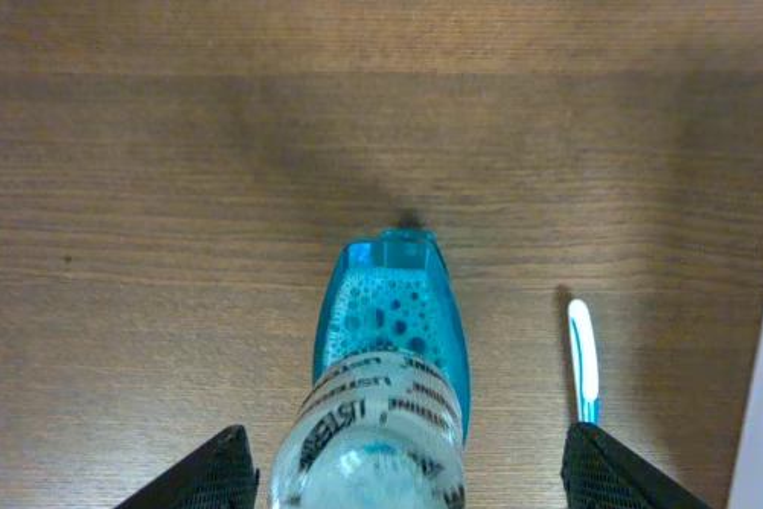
When a scanner sweeps this picture from top to bottom, does it reach the toothbrush @ (581, 320) earlier than the bottle @ (367, 482)? yes
After mirroring the image top-to-bottom, is the toothbrush @ (581, 320) on the left or right side? right
Would shifting the toothbrush @ (581, 320) to the left, in the camera's view, reduce its clearance from the bottle @ (367, 482)? yes
If you crop this photo from the top edge downward, is the toothbrush @ (581, 320) the last of the two to be cut away, compared with the bottle @ (367, 482)? no
